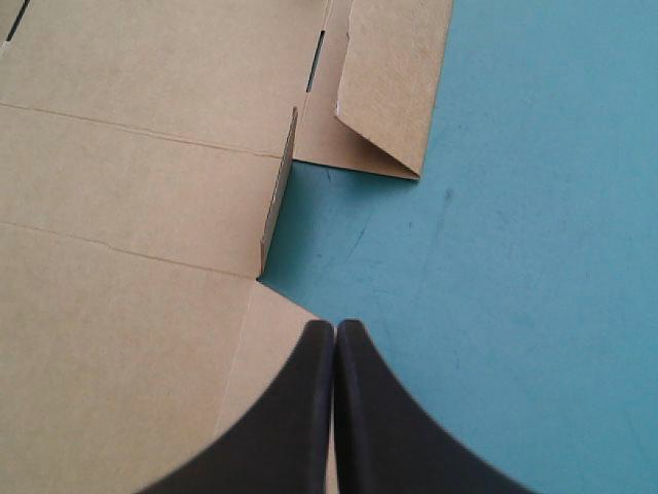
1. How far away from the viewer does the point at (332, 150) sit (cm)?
40.7 centimeters
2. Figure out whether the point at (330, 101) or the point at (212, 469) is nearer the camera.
the point at (212, 469)
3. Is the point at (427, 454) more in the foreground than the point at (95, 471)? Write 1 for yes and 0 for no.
1
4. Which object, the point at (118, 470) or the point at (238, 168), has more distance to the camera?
the point at (238, 168)
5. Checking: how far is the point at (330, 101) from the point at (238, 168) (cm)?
9.4 centimeters
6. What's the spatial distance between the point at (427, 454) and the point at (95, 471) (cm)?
35.3 centimeters
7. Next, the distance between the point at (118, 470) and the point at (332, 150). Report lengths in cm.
27.4 centimeters
